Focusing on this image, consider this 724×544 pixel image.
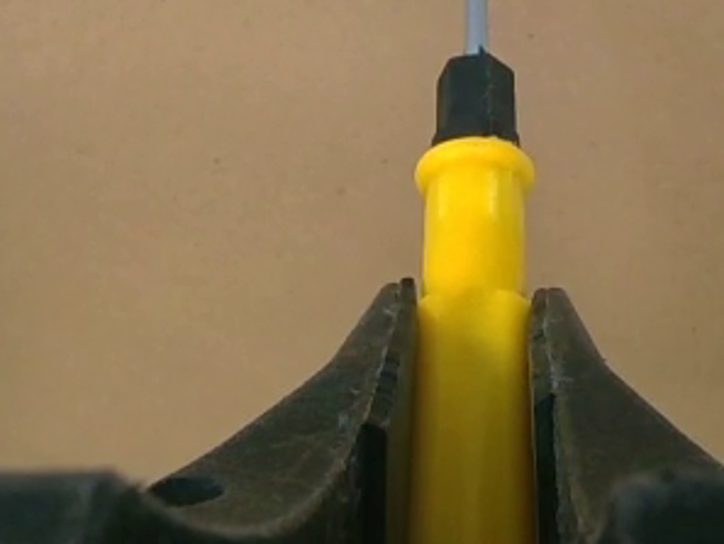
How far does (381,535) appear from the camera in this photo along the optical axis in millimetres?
84

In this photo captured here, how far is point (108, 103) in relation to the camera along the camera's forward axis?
1.018ft

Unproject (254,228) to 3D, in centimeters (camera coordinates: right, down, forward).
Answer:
(-3.1, -1.3, 29.1)

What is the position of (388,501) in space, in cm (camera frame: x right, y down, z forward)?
(0.3, 2.0, 8.8)

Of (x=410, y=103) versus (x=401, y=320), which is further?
(x=410, y=103)

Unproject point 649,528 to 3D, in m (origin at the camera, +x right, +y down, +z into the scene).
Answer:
(0.010, 0.009, 0.033)

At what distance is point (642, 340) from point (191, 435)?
140mm

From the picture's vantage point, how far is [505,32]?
25.5 cm

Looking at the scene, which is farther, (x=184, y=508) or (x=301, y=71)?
(x=301, y=71)

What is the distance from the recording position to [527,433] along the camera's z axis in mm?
122

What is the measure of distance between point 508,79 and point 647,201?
9.8cm

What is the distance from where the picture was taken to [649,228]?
24.2cm

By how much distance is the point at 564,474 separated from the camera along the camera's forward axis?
0.08m

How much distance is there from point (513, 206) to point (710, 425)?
0.12 meters

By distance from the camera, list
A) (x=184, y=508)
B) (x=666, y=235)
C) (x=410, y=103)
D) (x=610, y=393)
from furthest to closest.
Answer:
(x=410, y=103), (x=666, y=235), (x=610, y=393), (x=184, y=508)

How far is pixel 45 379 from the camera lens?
1.070 feet

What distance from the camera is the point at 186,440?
0.30 m

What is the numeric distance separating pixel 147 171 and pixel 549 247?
0.422 ft

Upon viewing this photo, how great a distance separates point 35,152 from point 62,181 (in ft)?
0.05

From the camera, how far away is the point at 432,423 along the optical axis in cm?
11.5

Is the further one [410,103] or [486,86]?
[410,103]

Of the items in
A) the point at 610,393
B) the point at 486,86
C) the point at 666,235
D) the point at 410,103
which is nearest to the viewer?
the point at 610,393

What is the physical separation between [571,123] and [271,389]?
11.7 cm
